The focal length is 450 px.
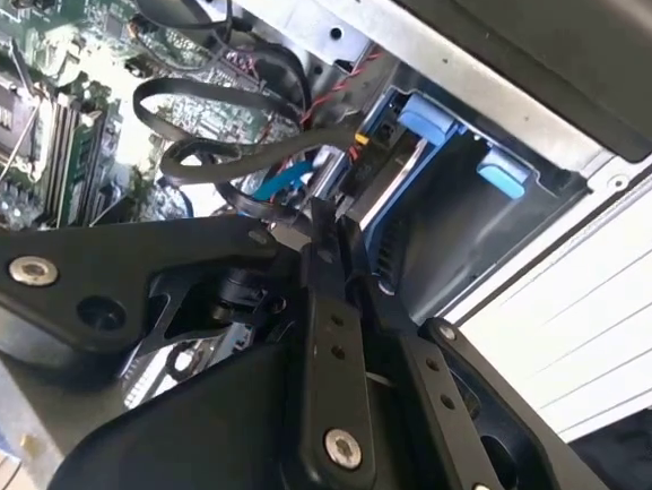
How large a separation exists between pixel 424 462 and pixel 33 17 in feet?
1.22

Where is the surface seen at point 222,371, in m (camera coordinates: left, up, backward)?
(0.018, -0.022, -0.077)

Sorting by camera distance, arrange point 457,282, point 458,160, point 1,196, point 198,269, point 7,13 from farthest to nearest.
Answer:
point 1,196
point 7,13
point 458,160
point 457,282
point 198,269

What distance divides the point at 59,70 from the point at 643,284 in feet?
1.50

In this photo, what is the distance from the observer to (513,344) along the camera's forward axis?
396 mm

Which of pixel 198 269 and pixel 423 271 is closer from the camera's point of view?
pixel 198 269

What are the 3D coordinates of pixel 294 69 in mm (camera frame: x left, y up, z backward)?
(20, 109, -277)

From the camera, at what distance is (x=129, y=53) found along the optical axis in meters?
0.30

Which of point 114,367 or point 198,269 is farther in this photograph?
point 198,269

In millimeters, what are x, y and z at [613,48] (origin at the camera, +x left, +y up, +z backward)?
(-71, 49, -111)

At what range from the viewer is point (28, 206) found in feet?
1.34

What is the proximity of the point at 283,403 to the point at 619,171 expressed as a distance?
11.5 cm

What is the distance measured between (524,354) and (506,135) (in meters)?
0.32

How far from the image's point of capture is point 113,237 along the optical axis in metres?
0.09

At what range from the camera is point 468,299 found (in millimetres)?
171

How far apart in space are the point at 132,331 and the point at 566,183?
0.14 m

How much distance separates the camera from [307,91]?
0.936ft

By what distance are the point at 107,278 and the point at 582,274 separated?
0.35 m

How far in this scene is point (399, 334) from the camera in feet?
0.33

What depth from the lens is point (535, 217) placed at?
158mm

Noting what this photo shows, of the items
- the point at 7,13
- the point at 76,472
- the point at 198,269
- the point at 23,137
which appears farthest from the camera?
the point at 23,137

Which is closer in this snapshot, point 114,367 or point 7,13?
point 114,367

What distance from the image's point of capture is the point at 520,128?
0.416 ft
